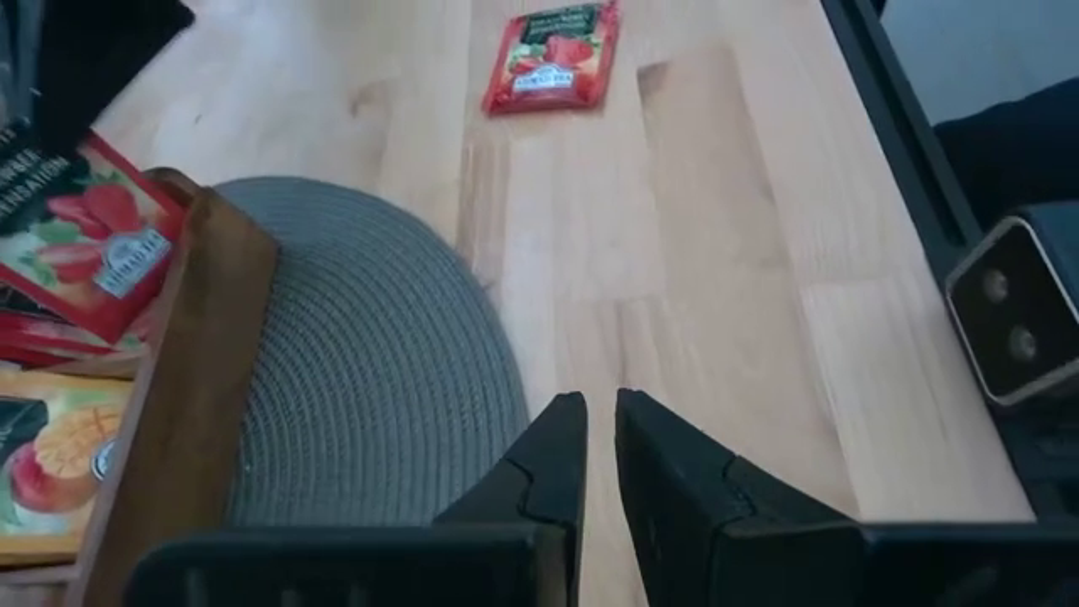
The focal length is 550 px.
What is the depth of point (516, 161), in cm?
27.3
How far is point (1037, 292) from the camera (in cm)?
14.0
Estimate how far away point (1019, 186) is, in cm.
20.1
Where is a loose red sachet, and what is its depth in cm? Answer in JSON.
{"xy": [555, 59], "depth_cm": 28.9}
